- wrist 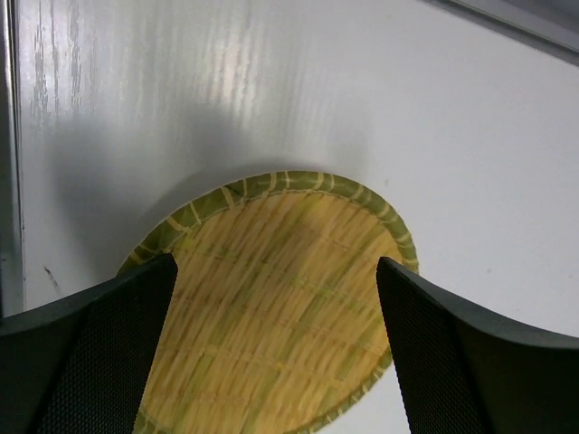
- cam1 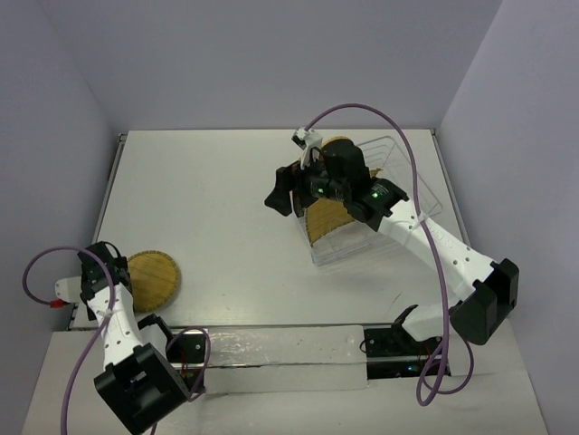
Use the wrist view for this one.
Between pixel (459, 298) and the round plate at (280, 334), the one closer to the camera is pixel (459, 298).
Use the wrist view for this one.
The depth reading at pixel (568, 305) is 12.8 in.
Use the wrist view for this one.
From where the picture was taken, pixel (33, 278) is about 5.9 in away.
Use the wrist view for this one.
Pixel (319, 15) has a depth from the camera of 6.1 in.
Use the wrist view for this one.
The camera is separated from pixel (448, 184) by 8.6 in.
